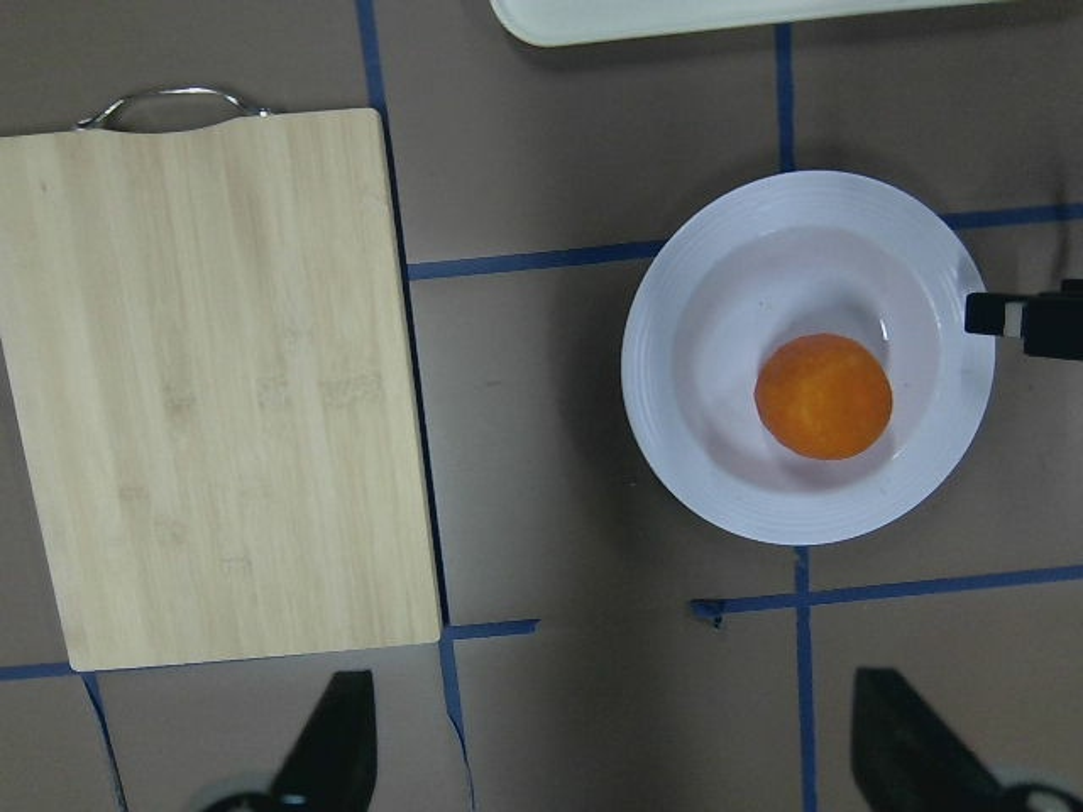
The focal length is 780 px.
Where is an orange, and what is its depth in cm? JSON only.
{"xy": [821, 388], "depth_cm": 43.0}
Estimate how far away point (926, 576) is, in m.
0.527
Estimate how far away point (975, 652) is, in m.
0.537
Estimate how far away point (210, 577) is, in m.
0.501
